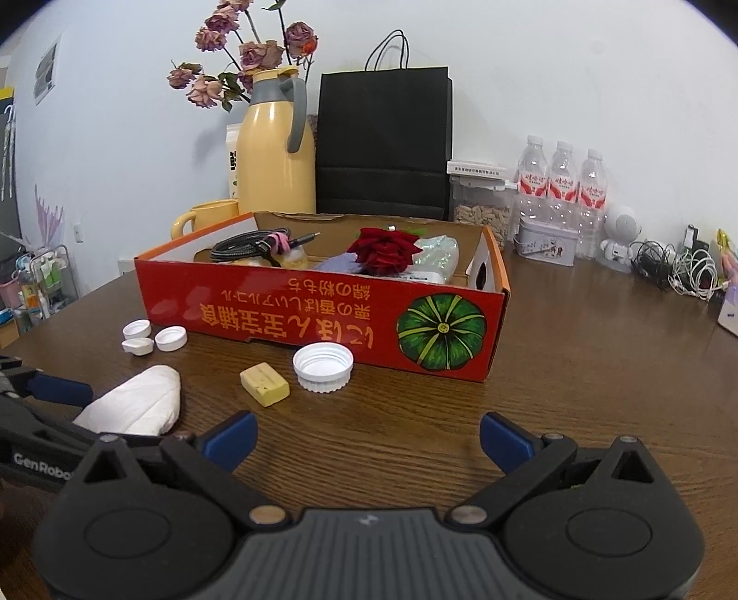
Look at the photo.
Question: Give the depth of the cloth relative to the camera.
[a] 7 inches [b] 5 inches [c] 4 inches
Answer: a

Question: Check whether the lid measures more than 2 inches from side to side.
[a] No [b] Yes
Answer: a

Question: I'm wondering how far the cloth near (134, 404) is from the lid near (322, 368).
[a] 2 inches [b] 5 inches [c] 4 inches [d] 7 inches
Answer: b

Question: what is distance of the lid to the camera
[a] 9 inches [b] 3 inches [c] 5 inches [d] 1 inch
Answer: a

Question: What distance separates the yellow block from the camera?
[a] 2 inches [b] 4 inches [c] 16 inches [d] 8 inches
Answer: d

